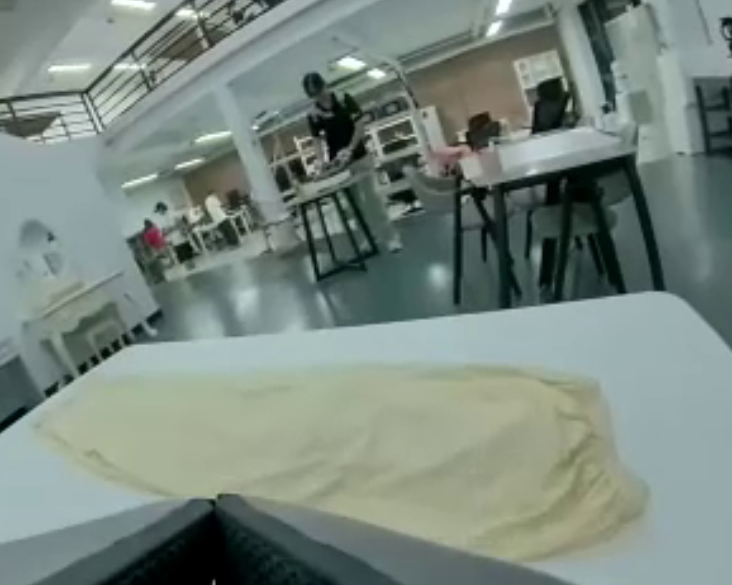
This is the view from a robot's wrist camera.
the pants at <353, 439> camera distance: 39cm
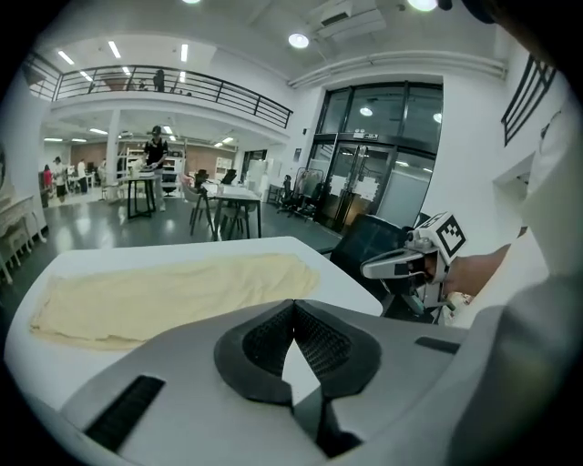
point <213, 142> camera distance: 500cm
